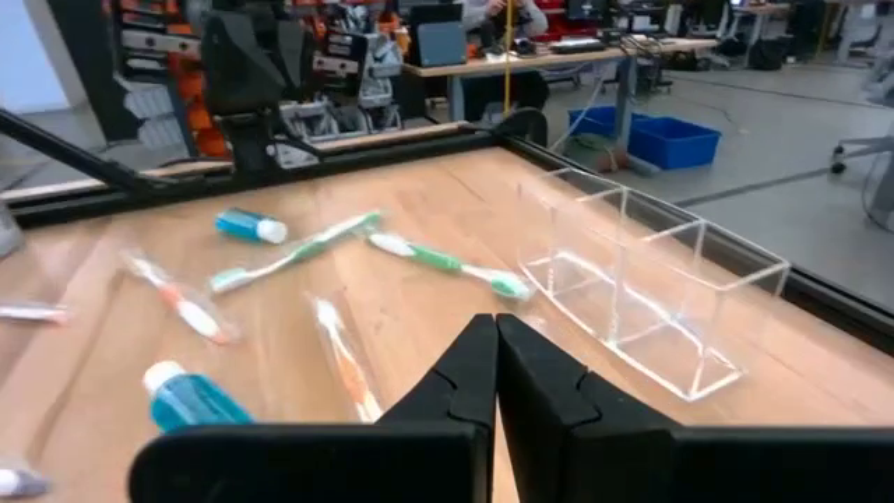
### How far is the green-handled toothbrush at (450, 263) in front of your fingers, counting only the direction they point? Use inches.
10.8 in.

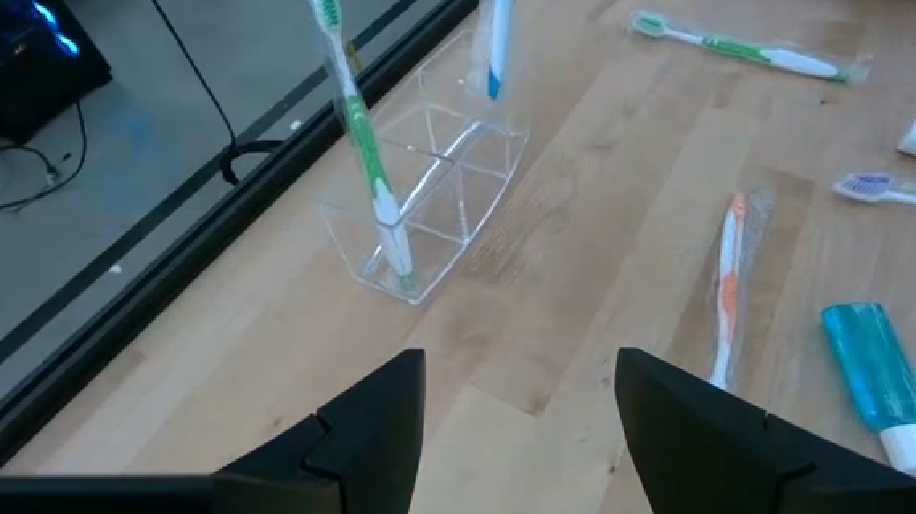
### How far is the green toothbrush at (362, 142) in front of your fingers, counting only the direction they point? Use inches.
8.8 in.

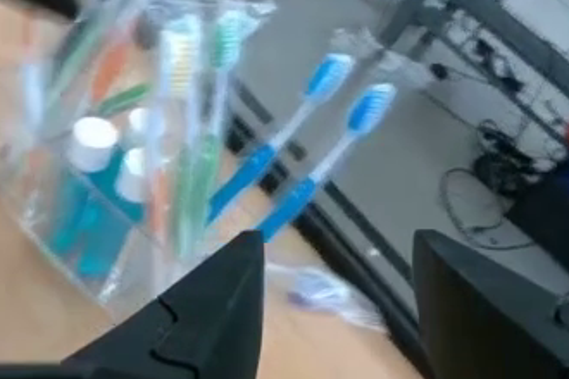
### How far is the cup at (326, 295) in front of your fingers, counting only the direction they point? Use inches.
10.0 in.

